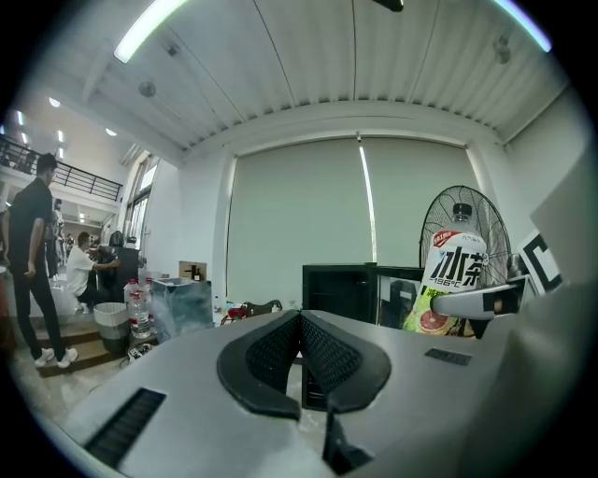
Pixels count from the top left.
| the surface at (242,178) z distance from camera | 1.84 m |
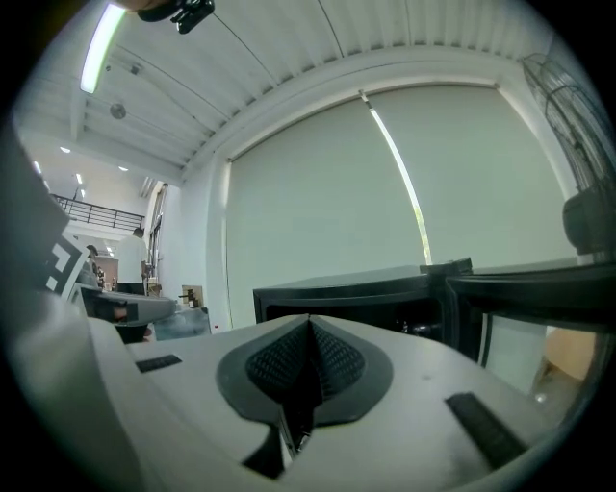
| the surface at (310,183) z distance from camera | 1.12 m |
